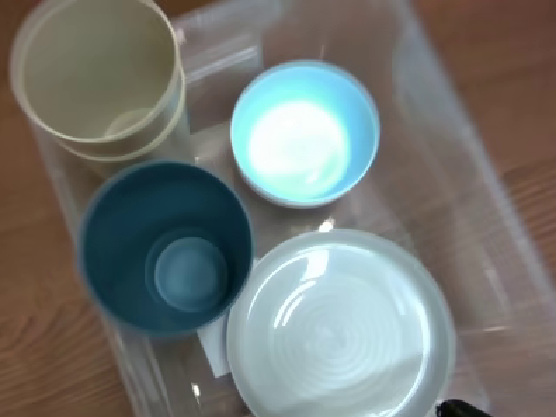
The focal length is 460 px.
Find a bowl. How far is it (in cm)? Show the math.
Location: (303, 129)
Edge pixels: (230, 134), (379, 134)
Size in the image = 379 − 230 = 149 px
Real size ≈ 12.2 cm
Depth = focal length × real size / size in the image = 460 × 12.2 / 149 = 37.7 cm
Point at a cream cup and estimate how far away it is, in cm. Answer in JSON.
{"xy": [100, 70], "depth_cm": 31.1}
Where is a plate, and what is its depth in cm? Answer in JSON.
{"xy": [339, 344], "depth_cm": 40.1}
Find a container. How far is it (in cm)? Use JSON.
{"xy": [549, 323], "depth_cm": 40.6}
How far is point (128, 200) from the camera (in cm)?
25.6
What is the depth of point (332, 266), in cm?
40.2
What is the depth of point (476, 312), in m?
0.412
